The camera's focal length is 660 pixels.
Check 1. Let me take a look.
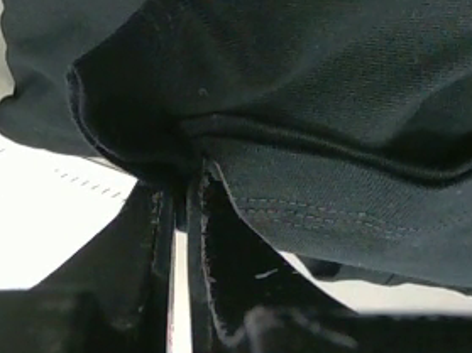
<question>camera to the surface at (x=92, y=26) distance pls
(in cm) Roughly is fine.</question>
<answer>25</answer>
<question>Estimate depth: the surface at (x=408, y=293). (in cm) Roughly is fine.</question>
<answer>35</answer>
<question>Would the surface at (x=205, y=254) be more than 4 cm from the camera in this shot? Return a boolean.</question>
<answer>True</answer>
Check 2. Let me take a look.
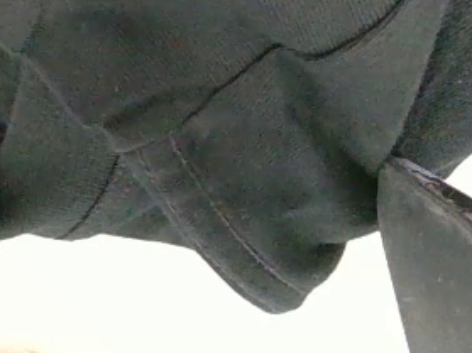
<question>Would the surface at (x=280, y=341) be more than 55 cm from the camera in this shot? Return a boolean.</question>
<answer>False</answer>
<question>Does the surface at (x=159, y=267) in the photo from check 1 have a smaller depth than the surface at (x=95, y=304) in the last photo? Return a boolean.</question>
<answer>True</answer>
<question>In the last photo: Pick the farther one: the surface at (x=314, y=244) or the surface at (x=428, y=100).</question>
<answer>surface at (x=314, y=244)</answer>
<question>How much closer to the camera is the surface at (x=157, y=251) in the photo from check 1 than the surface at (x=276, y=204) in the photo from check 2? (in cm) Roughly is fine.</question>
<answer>5</answer>
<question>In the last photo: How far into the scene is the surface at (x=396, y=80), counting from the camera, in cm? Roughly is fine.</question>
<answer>12</answer>
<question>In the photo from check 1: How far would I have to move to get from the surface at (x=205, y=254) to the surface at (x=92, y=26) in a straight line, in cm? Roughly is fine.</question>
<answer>17</answer>
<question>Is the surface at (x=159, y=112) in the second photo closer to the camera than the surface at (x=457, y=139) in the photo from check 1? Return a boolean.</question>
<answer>True</answer>
